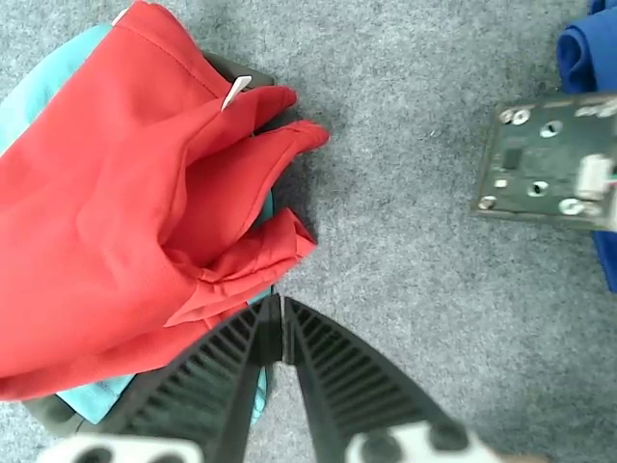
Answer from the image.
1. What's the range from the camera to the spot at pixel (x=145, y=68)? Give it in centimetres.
22.1 cm
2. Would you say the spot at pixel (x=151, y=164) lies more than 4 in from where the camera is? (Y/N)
Y
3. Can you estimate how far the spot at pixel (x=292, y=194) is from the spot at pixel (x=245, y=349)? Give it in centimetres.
17.5 cm
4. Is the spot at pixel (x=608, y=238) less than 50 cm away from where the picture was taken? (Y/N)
Y
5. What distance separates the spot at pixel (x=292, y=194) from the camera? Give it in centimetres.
27.6 cm
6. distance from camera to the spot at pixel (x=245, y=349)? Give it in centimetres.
10.9 cm
